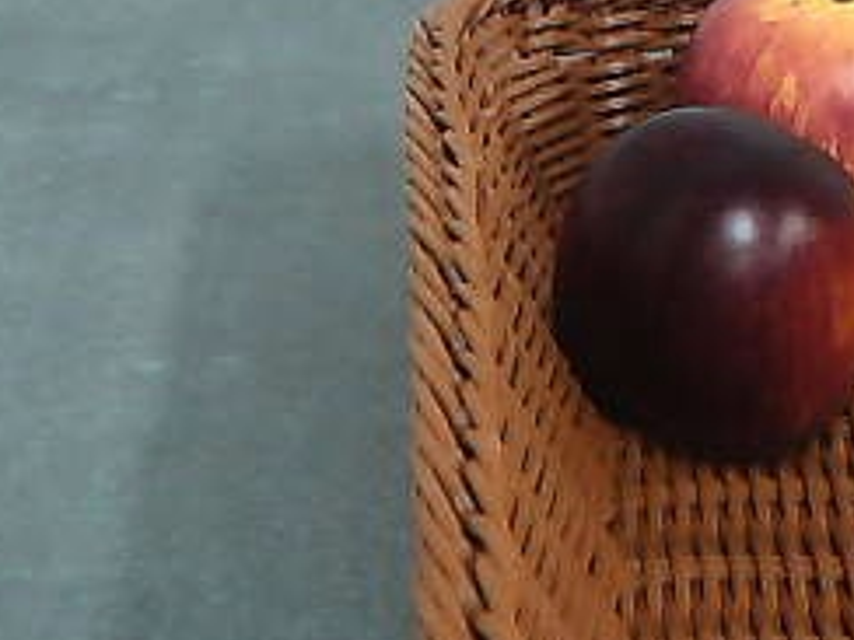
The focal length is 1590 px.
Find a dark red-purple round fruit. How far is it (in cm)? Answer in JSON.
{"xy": [719, 278], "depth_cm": 28.9}
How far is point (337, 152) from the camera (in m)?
0.461
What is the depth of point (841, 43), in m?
0.328
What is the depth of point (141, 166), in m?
0.458
